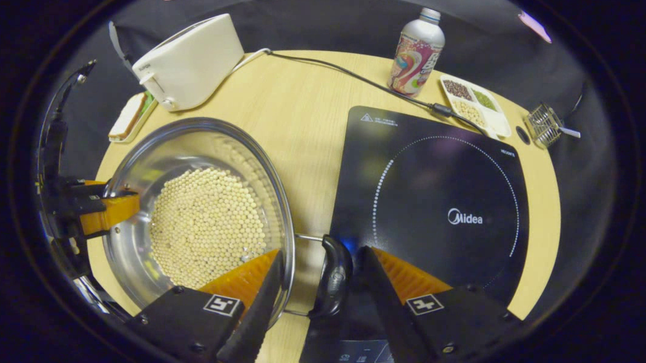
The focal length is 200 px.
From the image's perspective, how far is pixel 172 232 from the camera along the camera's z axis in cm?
18.3

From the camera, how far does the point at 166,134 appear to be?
0.529ft

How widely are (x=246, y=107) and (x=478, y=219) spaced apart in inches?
14.80

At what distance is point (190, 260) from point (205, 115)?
10.82 inches

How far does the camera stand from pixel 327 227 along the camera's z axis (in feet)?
0.692

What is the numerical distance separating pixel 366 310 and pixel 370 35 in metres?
0.585

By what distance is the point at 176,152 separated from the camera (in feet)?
0.604

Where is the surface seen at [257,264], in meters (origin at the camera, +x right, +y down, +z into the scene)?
(-0.044, 0.064, 0.117)

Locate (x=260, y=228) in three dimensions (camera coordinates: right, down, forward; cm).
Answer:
(-6.3, 5.4, 18.5)

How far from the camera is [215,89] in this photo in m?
0.299

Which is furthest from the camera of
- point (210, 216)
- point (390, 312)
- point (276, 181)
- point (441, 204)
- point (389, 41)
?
point (389, 41)

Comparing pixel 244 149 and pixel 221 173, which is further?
pixel 221 173

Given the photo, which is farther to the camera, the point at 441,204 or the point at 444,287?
the point at 441,204

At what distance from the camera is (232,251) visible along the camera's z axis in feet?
0.580

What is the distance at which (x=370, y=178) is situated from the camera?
18.5cm

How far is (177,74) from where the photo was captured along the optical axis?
0.644 ft

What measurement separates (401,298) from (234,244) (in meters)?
0.169

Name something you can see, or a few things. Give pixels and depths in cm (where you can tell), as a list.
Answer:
- black cable [365,80]
- black induction cooktop [436,199]: 17.2 cm
- small wire basket [544,123]
- bottle [418,54]: 19.7 cm
- pot [175,144]: 17.5 cm
